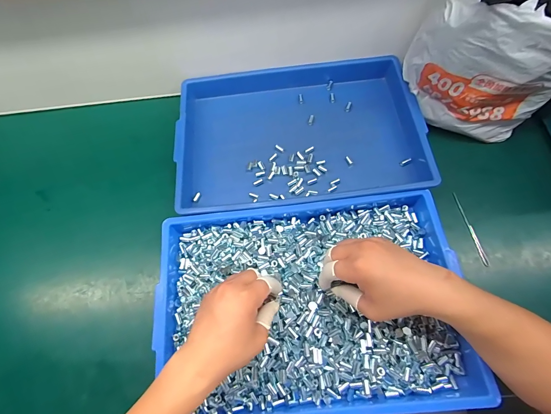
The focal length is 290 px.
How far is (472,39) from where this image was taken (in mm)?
392

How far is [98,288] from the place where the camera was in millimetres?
480

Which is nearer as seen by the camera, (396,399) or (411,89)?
(396,399)

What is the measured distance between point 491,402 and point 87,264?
2.000 feet

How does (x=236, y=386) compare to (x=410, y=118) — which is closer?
(x=236, y=386)

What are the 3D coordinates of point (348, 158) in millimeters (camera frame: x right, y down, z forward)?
(129, -85, 521)

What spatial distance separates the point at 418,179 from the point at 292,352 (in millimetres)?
353

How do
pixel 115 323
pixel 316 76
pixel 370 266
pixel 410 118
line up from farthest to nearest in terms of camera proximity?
pixel 316 76 → pixel 410 118 → pixel 115 323 → pixel 370 266

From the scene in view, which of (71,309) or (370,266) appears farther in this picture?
(71,309)

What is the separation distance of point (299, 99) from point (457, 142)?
0.301 m

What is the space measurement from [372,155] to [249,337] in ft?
1.214

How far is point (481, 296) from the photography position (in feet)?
1.066

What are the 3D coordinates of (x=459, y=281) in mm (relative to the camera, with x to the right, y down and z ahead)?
(204, 83, 325)

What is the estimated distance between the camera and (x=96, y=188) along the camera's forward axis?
558 millimetres

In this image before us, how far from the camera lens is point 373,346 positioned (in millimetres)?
385

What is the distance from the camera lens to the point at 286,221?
0.483 metres

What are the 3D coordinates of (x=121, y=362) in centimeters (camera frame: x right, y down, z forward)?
(-23.0, 23.2, 43.6)

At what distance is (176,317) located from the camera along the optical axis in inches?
16.96

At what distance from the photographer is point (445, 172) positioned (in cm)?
49.7

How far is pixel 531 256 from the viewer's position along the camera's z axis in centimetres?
45.4

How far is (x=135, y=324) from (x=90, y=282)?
0.360 feet

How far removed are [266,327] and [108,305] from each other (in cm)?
28.3

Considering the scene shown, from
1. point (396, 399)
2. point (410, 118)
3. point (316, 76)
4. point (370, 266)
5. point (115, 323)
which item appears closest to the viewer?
point (370, 266)
